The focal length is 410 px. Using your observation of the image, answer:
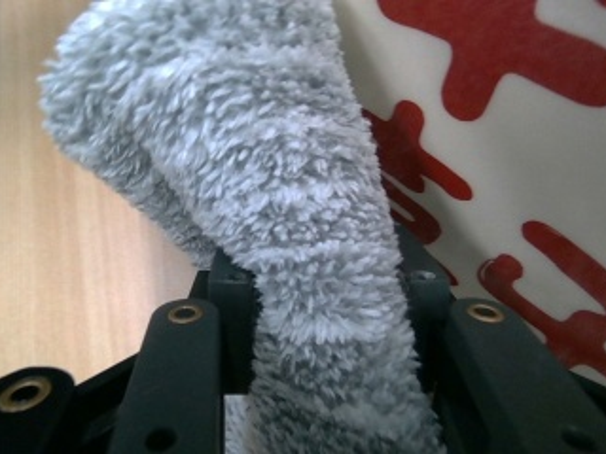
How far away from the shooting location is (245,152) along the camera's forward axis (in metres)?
0.075

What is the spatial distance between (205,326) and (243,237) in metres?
0.018

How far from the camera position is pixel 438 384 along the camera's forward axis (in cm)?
7.7

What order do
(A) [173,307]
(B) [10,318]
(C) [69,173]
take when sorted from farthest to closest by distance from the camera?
1. (C) [69,173]
2. (B) [10,318]
3. (A) [173,307]

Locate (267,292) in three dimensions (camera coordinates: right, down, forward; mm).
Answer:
(-7, 12, 77)

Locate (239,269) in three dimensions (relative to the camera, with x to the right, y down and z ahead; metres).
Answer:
(-0.013, 0.008, 0.080)

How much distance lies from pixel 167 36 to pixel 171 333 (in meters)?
0.053

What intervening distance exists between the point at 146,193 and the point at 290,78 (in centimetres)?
4.0

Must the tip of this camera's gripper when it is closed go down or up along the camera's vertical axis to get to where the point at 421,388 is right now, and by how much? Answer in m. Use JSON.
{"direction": "down", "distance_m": 0.024}

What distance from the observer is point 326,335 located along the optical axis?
74 mm

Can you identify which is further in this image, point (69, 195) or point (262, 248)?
point (69, 195)

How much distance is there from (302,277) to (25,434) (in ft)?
0.153

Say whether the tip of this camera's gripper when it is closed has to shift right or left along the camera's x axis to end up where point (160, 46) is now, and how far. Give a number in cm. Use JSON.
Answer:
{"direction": "left", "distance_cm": 2.8}

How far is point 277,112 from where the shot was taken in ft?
0.249

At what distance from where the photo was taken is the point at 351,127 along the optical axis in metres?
0.080

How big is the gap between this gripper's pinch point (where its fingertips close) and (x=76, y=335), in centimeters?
11.7

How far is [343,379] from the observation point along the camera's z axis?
0.241 feet

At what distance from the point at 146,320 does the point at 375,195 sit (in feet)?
0.393

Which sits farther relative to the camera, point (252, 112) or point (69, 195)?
point (69, 195)

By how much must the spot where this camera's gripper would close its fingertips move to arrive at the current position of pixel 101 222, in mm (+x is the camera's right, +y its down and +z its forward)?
(-95, -9, 71)

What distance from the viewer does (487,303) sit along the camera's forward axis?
0.078m

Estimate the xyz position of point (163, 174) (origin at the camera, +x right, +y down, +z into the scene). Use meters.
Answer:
(-0.029, -0.011, 0.083)

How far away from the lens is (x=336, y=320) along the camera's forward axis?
0.075 metres

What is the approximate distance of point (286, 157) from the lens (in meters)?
0.075

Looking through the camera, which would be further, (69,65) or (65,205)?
(65,205)

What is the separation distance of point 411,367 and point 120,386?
51mm

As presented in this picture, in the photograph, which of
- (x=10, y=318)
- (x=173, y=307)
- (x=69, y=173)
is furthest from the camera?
(x=69, y=173)
